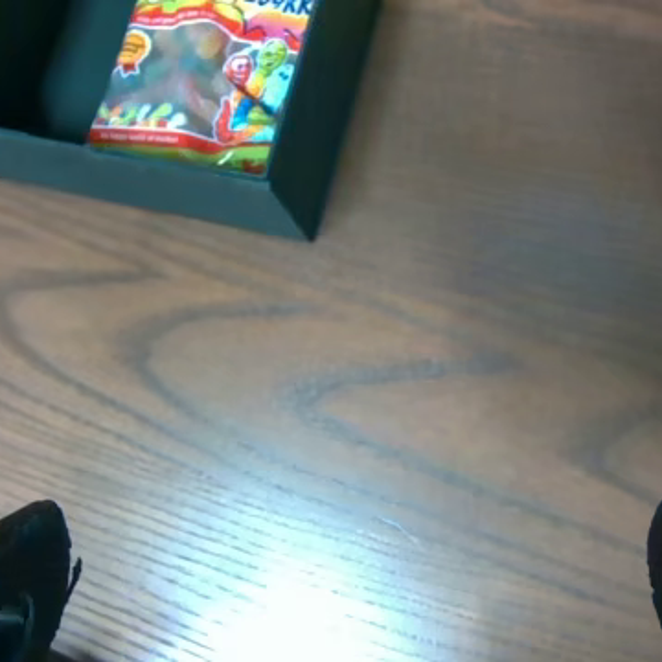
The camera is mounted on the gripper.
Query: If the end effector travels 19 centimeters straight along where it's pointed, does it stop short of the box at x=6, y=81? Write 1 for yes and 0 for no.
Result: 1
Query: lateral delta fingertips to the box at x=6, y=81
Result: 19.6 centimeters left
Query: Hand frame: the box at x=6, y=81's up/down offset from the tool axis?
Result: 5.9 centimeters up
